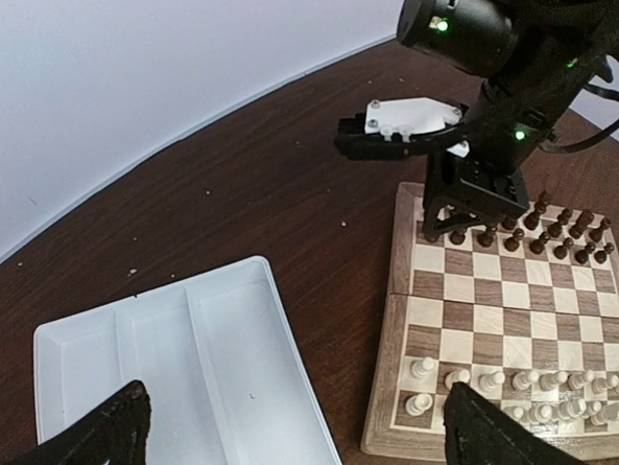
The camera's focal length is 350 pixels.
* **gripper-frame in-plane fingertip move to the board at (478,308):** right 167 millimetres / down 103 millimetres
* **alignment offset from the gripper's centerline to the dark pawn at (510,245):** right 220 millimetres / down 63 millimetres
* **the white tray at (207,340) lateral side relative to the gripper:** left
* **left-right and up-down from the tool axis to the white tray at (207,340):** left 89 millimetres / down 149 millimetres
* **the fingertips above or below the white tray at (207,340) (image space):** below
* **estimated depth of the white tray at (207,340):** 323 millimetres
